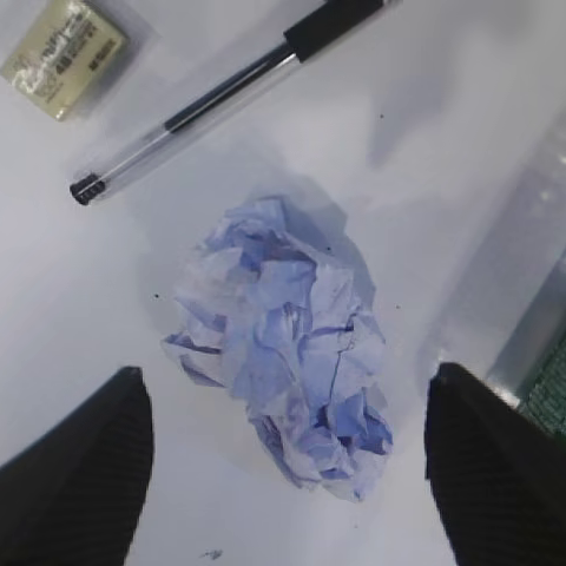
gripper tip distance to the paper ball at x=284, y=331 (millimeters): 33
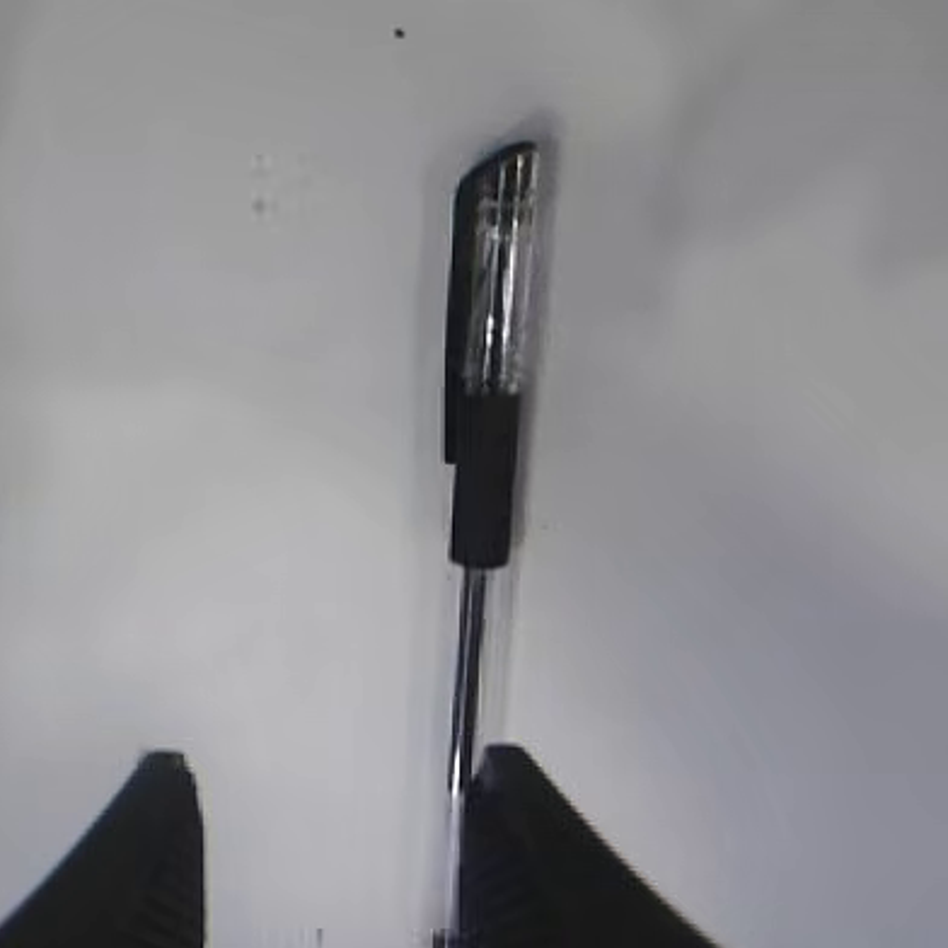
gripper tip distance to the pen at x=480, y=518 (millimeters): 87
